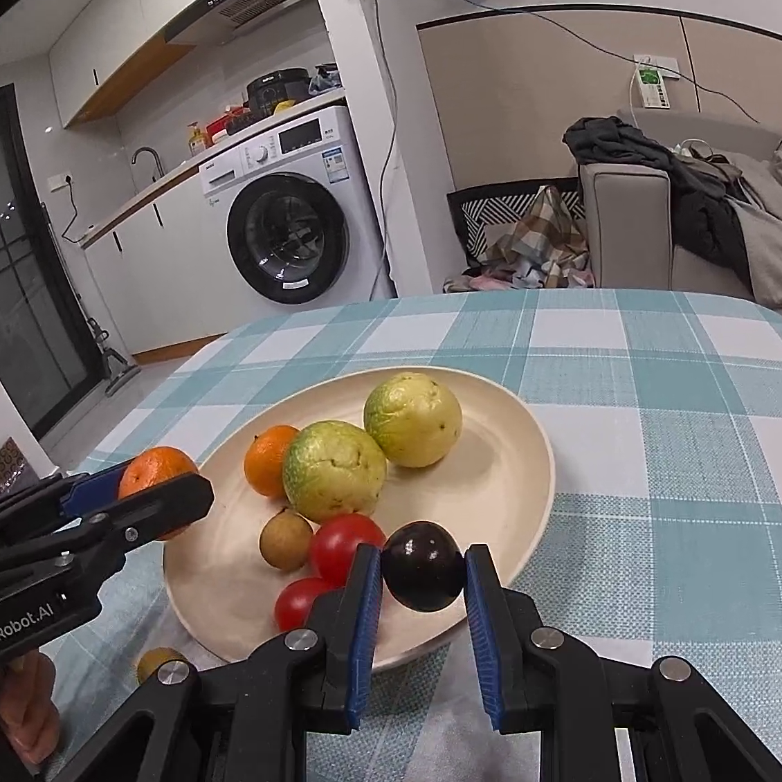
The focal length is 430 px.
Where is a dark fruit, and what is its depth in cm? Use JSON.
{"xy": [423, 576], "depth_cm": 11.9}
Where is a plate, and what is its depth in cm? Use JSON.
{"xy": [512, 421], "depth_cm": 22.6}
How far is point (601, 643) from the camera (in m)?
0.143
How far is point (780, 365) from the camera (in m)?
0.243
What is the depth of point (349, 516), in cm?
17.9
